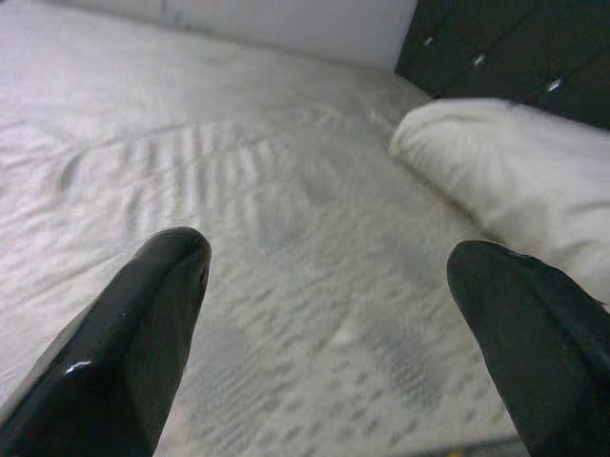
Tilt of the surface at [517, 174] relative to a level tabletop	60°
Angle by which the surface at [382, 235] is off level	0°
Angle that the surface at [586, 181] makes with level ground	33°
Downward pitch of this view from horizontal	33°
